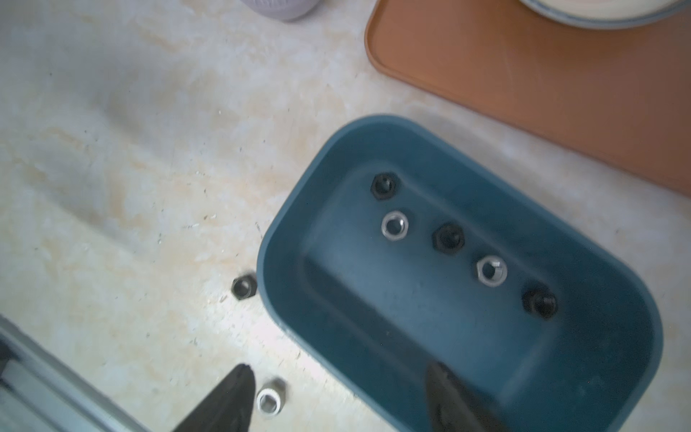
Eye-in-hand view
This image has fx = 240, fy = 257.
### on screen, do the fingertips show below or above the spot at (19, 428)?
Above.

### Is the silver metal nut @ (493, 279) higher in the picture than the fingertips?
Yes.

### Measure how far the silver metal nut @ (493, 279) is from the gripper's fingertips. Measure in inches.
6.8 in.

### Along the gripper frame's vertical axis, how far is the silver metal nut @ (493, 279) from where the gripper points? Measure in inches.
Down: 1.6 in.

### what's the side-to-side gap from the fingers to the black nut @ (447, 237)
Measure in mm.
Right: 92 mm.

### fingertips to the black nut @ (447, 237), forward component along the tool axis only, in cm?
12.5 cm.

